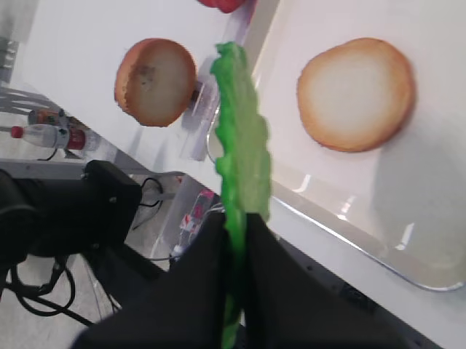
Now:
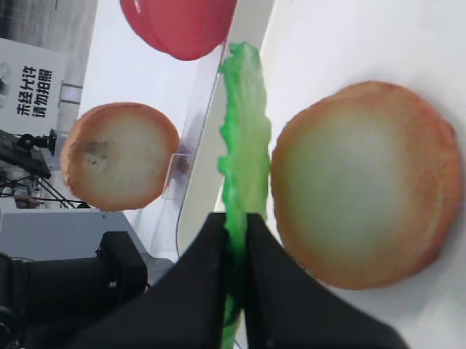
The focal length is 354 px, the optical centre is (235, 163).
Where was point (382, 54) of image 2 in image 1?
[369, 24]
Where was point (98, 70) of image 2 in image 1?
[61, 11]
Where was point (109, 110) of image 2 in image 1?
[158, 43]
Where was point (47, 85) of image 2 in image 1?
out of view
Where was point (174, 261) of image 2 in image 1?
[182, 172]
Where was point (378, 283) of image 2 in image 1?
[368, 145]
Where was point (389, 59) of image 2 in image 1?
[373, 27]
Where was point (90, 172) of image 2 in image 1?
[140, 90]
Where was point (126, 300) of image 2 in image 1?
[121, 214]
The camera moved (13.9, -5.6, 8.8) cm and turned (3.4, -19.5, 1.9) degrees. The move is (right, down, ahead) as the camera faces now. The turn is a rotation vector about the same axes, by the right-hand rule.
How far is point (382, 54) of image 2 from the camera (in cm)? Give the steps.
Match in image 1: (369, 24)
Lens distortion: small
Without the rotation = (369, 24) rotated by (-3.4, 19.5, -1.9) degrees = (523, 13)
Parallax in x = 523 - 382 = 141 px
Pixels from centre = 523 - 235 = 288 px
Depth = (focal length × move right - pixels from centre × move ahead) / parallax = (354 × 13.9 - 288 × 8.8) / 141 = (4920.6 - 2534.4) / 141 = 2386.2 / 141 = 16.9 cm
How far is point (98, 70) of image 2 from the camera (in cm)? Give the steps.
Match in image 1: (61, 11)
Lens distortion: small
Without the rotation = (61, 11) rotated by (-3.4, 19.5, -1.9) degrees = (192, 52)
Parallax in x = 192 - 98 = 94 px
Pixels from centre = 192 - 235 = -43 px
Depth = (focal length × move right - pixels from centre × move ahead) / parallax = (354 × 13.9 - (-43) × 8.8) / 94 = (4920.6 - (-378.4)) / 94 = 5299 / 94 = 56.4 cm
